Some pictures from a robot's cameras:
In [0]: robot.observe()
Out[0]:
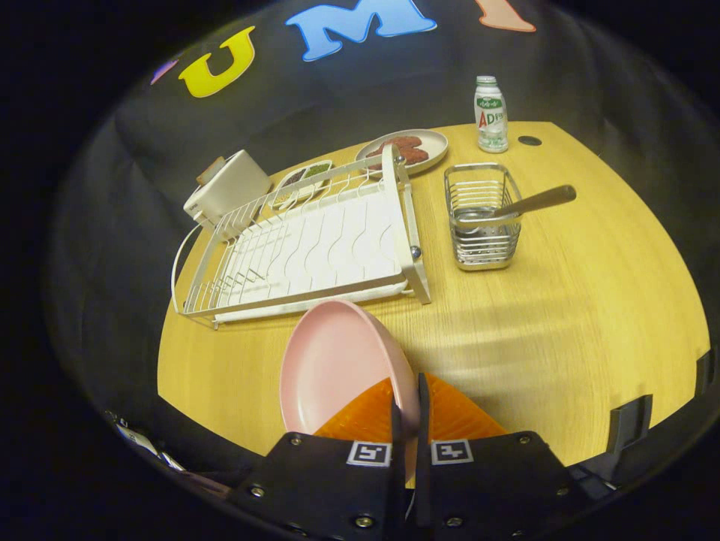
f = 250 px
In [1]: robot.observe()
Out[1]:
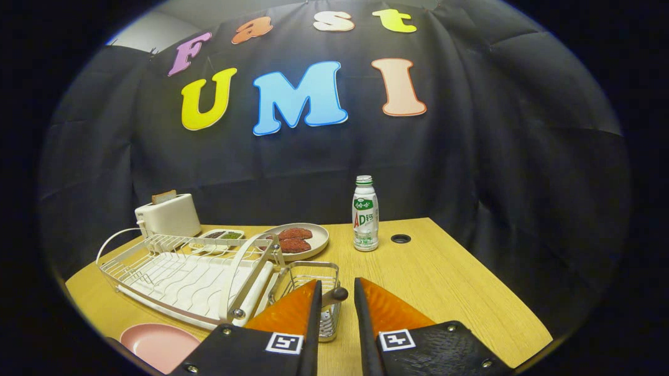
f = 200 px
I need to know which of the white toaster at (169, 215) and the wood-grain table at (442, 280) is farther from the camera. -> The white toaster
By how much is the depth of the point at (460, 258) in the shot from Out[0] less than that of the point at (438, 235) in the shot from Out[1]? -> 23.4 cm
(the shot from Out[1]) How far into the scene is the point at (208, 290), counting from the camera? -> ~28.8 cm
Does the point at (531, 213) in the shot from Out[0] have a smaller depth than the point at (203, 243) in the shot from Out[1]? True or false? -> True
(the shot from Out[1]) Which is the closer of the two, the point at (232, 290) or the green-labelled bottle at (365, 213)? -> The point at (232, 290)
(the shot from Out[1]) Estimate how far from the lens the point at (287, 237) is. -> ~54.3 cm
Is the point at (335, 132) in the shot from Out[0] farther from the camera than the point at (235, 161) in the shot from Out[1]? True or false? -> False
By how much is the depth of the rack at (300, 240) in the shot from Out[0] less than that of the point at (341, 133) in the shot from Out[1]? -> 23.7 cm
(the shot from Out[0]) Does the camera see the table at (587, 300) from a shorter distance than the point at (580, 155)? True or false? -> True
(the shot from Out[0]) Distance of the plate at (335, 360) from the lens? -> ~21.2 cm
